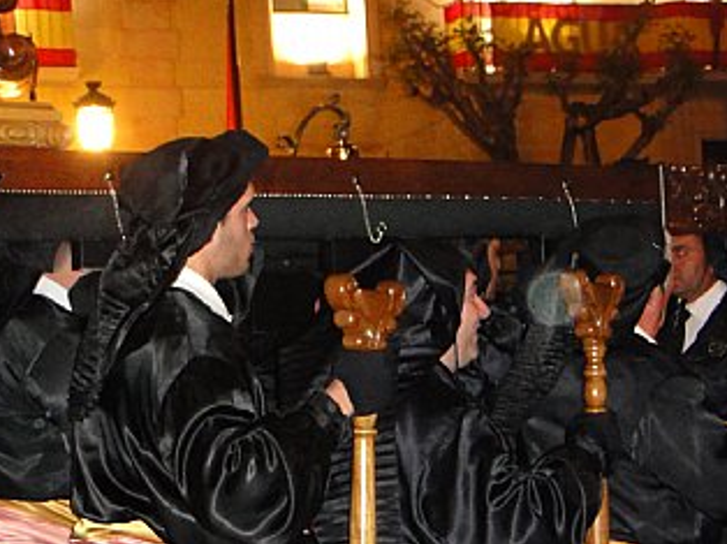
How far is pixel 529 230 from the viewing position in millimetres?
4548

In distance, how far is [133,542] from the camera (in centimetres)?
360

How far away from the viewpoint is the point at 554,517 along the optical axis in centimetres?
367

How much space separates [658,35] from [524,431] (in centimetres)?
1858

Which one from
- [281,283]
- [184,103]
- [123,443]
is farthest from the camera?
[184,103]

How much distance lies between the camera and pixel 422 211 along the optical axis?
433 cm

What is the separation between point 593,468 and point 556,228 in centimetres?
99

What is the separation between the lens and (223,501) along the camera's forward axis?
3.25m

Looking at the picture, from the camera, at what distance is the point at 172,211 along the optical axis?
3446mm

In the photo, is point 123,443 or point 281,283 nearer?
point 123,443

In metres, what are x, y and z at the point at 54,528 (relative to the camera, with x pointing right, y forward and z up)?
(-0.78, 4.38, -0.65)

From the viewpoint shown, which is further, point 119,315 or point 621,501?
point 621,501

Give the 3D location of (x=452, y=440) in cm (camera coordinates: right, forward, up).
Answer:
(19, 366, -35)

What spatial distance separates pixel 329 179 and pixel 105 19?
15408 mm

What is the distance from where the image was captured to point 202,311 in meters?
3.48

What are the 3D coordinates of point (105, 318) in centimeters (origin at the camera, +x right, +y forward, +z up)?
(-52, 352, -9)

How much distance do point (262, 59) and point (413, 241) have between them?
1614 cm

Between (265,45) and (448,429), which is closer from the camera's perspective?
(448,429)

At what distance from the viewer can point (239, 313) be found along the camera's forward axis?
4.32 metres

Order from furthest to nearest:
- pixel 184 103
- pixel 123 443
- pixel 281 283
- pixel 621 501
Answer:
pixel 184 103 > pixel 281 283 > pixel 621 501 > pixel 123 443

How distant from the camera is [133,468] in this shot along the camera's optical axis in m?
3.42

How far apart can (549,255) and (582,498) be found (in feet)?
3.34

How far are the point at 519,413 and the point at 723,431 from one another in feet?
1.57
